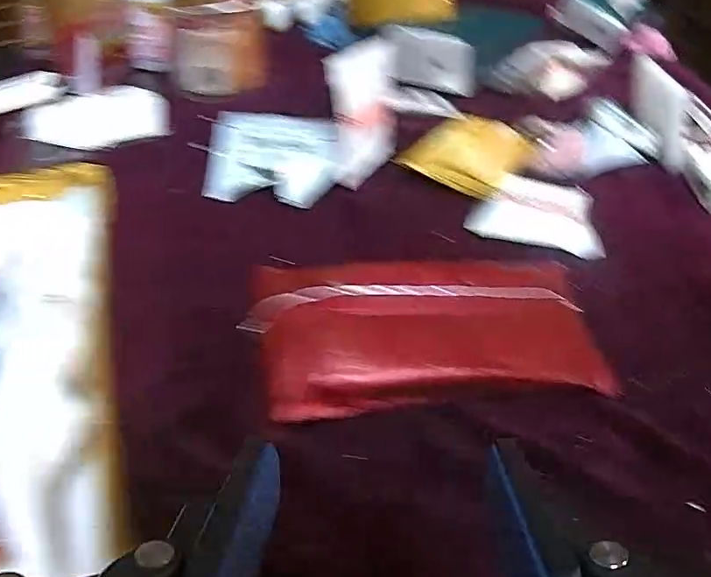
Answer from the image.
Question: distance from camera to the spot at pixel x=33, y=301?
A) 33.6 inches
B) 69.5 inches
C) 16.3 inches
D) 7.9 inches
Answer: D) 7.9 inches

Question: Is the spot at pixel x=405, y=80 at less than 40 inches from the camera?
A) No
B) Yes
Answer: B) Yes

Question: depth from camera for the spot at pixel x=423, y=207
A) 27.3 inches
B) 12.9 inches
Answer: B) 12.9 inches

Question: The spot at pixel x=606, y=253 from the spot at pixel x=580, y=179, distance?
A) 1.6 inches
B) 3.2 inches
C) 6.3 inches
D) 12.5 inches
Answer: B) 3.2 inches

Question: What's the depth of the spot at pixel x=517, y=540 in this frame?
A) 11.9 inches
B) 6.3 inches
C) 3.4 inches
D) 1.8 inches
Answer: C) 3.4 inches

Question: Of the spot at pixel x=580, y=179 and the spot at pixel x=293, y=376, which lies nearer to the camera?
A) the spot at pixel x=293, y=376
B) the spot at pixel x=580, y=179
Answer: A) the spot at pixel x=293, y=376

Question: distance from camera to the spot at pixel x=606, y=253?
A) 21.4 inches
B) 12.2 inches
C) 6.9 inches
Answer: B) 12.2 inches

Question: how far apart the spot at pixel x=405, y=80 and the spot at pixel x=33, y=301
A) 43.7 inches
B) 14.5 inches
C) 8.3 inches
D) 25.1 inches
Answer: B) 14.5 inches

